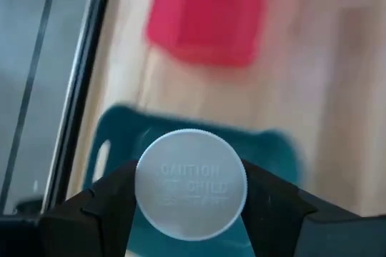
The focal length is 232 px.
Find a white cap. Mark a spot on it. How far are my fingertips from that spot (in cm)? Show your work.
Where the fingertips would meet: pixel (188, 170), depth: about 11.0 cm
White cap: pixel (191, 183), depth: about 9.1 cm
Ahead = object depth - fingertip depth = 9.1 - 11.0 = -1.9 cm
Right of the fingertips: about -0.1 cm
Down from the fingertips: about 0.2 cm
Total distance = sqrt(ahead^2 + right^2 + down^2) = sqrt((-1.9)^2 + (-0.1)^2 + 0.2^2) = 1.9 cm
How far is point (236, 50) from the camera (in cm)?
27.6
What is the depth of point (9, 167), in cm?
164.2
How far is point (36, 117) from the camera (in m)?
1.613
